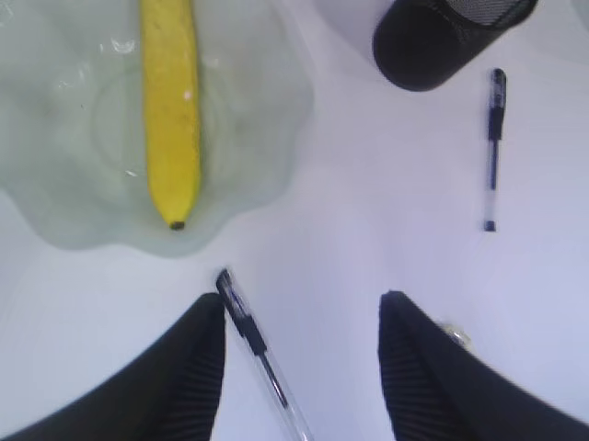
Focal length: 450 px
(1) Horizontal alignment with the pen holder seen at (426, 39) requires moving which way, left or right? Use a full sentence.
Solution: Relative to my fingers, the pen holder seen at (426, 39) is on my right.
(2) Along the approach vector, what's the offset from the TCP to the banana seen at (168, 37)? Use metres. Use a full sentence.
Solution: Along where the gripper points, the separation between its tips and the banana seen at (168, 37) is 0.236 metres.
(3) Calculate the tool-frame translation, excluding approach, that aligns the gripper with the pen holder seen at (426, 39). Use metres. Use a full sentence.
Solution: The gripper should go 0.089 metres to the right and 0.067 metres up.
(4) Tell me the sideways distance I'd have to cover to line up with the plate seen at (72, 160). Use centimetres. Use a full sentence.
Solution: The side offset from the fingertips to the plate seen at (72, 160) works out to 16.8 centimetres to the left.
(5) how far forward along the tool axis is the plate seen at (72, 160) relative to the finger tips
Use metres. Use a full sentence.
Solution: The fingertips would draw even with the plate seen at (72, 160) after a forward move of 0.222 metres.
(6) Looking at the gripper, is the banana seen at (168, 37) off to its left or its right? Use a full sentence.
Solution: Relative to the end effector, the banana seen at (168, 37) falls on the left.
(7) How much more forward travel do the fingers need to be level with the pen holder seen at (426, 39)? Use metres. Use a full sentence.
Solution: The pen holder seen at (426, 39) lies ahead of the gripper tips, along the gripper axis, by 0.244 metres.
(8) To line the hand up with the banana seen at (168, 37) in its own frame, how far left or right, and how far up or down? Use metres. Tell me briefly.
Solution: Go 0.092 metres to the left and 0.068 metres up.
